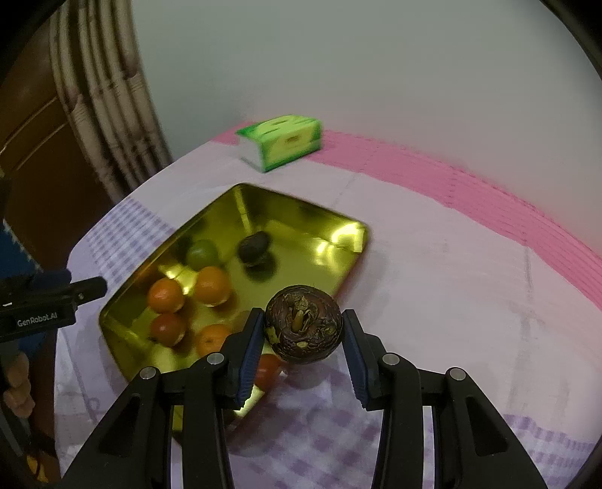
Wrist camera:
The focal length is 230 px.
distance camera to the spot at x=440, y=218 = 27.6 centimetres.
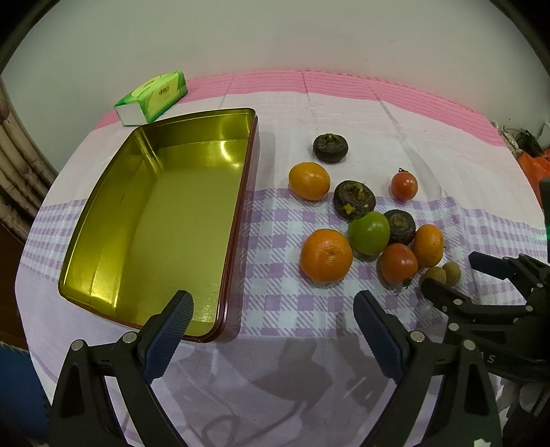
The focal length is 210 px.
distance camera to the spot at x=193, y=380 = 13.1 centimetres.
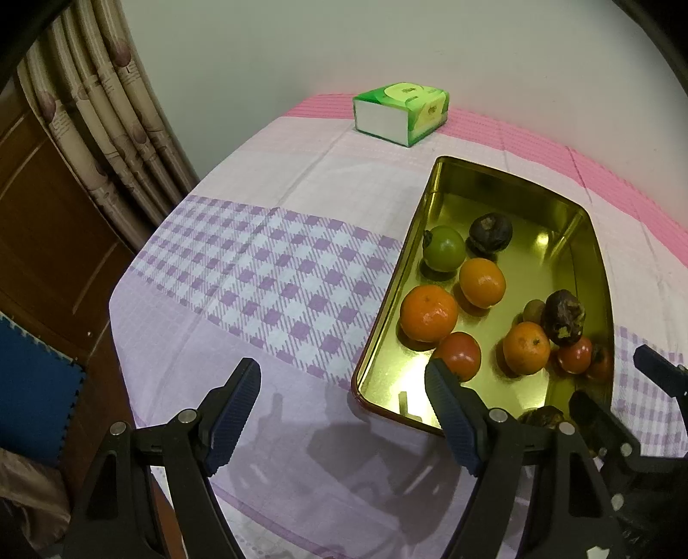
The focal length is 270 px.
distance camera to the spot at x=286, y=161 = 33.2 centimetres.
